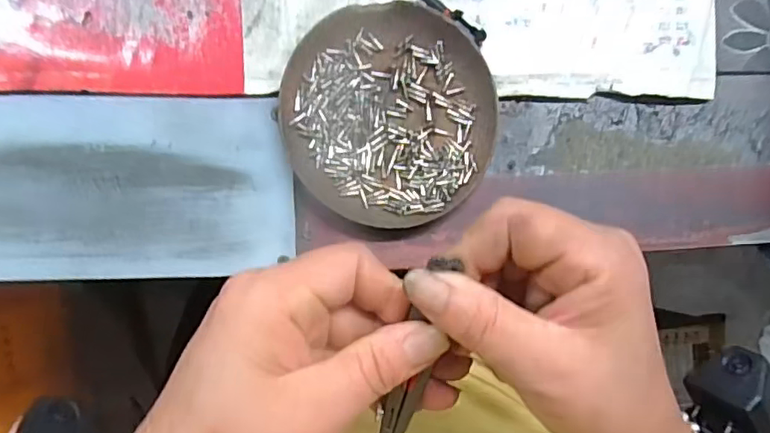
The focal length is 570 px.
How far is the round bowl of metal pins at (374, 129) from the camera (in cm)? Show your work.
Endpoints: (392, 1), (392, 230)
True size ≈ 12.6 cm
Size in pixels = 230 − 1 = 229 px
Depth = focal length × true size ÷ size in pixels = 570 × 12.6 ÷ 229 = 31.4 cm
